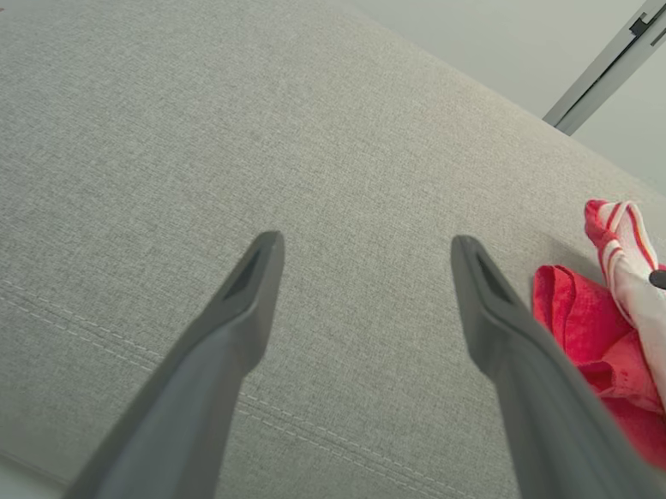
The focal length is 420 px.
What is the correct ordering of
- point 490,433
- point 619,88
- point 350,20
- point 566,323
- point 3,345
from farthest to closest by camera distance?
point 619,88 → point 350,20 → point 566,323 → point 490,433 → point 3,345

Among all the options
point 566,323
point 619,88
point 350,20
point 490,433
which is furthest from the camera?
point 619,88

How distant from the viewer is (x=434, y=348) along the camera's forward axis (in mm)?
256

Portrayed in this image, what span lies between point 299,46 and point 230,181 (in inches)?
7.45

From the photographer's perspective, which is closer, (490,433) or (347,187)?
(490,433)

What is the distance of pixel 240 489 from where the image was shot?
0.235 m

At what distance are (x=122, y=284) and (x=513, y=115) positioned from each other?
0.445 metres

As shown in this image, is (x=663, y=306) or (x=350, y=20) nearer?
(x=663, y=306)

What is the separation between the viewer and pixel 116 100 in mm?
271

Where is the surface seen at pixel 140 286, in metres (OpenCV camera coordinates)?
(-0.100, 0.019, 0.224)

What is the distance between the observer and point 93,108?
26.1cm

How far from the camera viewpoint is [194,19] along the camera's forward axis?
13.95 inches

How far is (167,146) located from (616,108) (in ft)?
2.905

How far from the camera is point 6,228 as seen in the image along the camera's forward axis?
21.8 cm

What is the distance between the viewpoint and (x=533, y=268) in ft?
1.031

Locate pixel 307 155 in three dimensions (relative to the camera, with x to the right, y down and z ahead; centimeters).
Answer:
(-1.8, -6.8, 29.8)

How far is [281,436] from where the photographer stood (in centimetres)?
22.7

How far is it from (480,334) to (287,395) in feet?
0.545

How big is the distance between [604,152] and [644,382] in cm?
77.4

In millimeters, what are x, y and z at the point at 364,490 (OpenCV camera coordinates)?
(18, 132, 233)

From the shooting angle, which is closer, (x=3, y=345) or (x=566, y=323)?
(x=3, y=345)

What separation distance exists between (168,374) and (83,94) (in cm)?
26.4

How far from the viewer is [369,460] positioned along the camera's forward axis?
0.231 m
